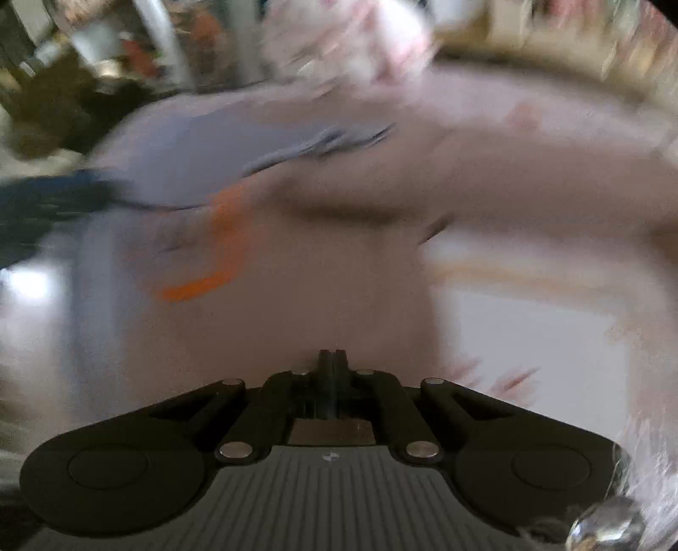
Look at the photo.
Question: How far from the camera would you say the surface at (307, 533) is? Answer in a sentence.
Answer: It's 3.6 cm away.

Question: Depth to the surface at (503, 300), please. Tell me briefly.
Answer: Estimated at 16.5 cm.

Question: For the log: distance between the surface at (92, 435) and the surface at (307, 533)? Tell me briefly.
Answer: About 5.0 cm apart.

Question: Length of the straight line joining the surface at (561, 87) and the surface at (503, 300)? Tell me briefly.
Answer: Looks like 33.7 cm.

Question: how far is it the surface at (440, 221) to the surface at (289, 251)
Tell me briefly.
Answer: Roughly 10.5 cm.

